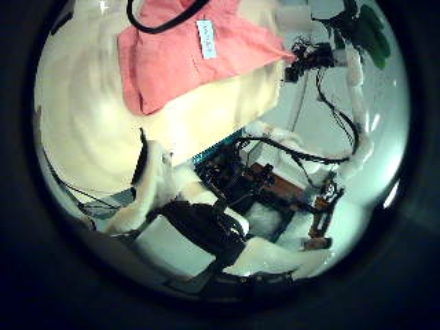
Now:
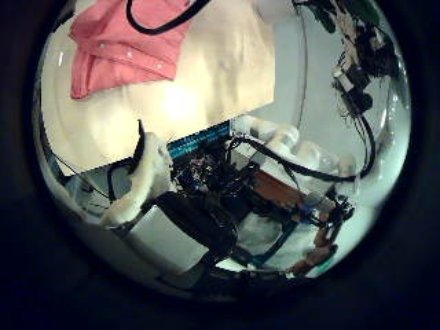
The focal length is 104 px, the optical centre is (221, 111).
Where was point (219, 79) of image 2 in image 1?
[243, 91]
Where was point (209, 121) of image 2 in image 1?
[231, 130]
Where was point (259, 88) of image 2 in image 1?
[269, 95]
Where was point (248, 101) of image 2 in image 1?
[260, 107]
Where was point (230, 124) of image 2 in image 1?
[243, 129]
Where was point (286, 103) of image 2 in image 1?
[285, 103]
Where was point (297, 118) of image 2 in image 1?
[294, 118]
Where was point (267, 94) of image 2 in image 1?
[274, 98]
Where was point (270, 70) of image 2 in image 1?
[278, 77]
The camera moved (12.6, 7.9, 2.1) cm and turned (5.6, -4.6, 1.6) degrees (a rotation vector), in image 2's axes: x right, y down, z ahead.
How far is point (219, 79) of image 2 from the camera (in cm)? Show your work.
Match in image 1: (243, 91)
Lens distortion: small
Corrected for the turn = (243, 91) rotated by (-5.6, 4.6, -1.6) degrees = (251, 100)
Disparity in x = 251 - 219 = 32 px
Pixels from centre = 251 - 221 = 30 px
Depth = (focal length · move right - pixels from centre · move ahead) / disparity = (104 · 12.6 - 30 · 2.1) / 32 = (1310.4 - 63) / 32 = 1247.4 / 32 = 39.0 cm
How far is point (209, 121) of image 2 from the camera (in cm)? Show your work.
Match in image 1: (231, 130)
Lens distortion: small
Corrected for the turn = (231, 130) rotated by (-5.6, 4.6, -1.6) degrees = (241, 141)
Disparity in x = 241 - 209 = 32 px
Pixels from centre = 241 - 221 = 20 px
Depth = (focal length · move right - pixels from centre · move ahead) / disparity = (104 · 12.6 - 20 · 2.1) / 32 = (1310.4 - 42) / 32 = 1268.4 / 32 = 39.6 cm
